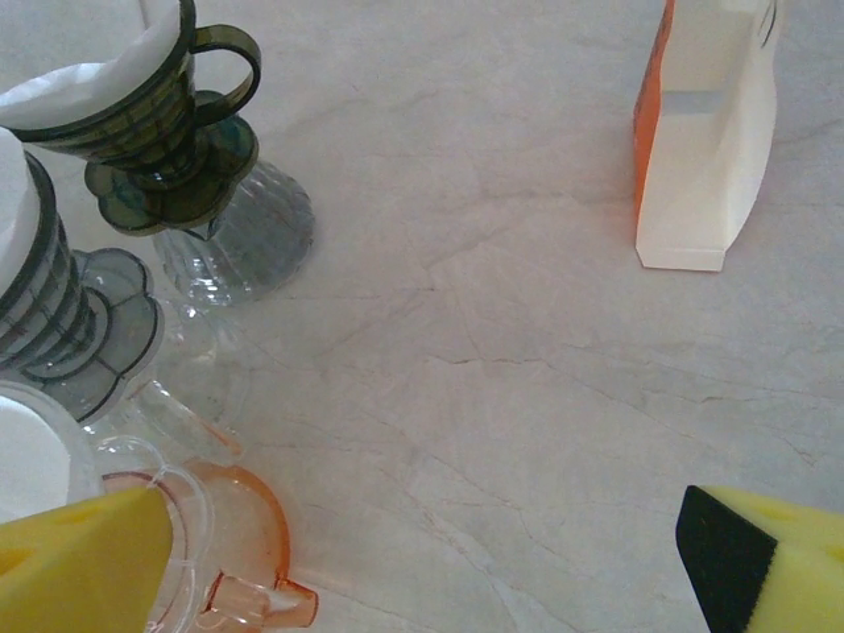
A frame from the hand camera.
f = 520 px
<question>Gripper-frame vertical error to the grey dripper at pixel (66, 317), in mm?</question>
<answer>31 mm down</answer>
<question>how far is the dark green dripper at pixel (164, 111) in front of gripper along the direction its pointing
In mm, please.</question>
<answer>around 173 mm</answer>
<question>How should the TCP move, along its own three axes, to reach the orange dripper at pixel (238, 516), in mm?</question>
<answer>103 mm to the left, 157 mm down, 144 mm forward</answer>
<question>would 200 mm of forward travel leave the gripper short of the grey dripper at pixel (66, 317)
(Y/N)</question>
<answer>N</answer>
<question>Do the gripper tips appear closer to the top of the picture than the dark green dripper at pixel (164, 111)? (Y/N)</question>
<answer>N</answer>
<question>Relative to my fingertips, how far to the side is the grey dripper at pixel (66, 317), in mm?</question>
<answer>162 mm to the left</answer>
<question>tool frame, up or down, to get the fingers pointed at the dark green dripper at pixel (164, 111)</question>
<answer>up</answer>
